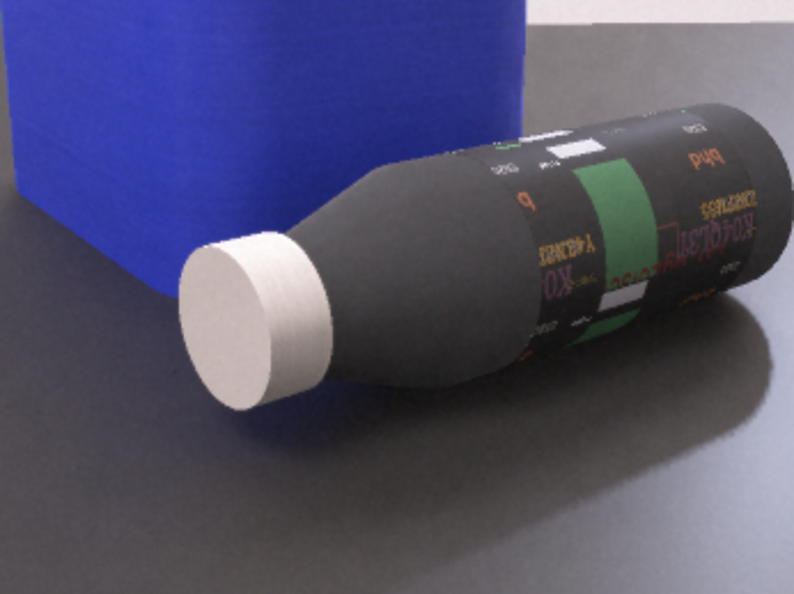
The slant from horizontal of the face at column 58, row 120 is 90 deg.
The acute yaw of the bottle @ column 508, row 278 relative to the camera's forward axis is 50 deg.
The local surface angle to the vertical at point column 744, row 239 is 5 deg.
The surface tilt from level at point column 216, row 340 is 90 deg.
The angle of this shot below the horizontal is 20 deg.
